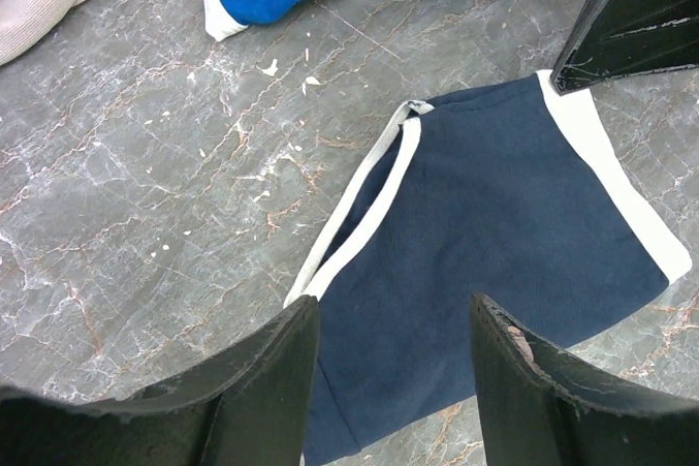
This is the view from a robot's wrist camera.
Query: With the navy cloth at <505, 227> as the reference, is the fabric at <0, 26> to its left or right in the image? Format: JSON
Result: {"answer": "left"}
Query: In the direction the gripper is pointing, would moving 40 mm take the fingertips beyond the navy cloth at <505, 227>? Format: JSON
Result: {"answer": false}
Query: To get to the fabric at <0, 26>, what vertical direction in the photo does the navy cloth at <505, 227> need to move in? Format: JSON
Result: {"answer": "up"}
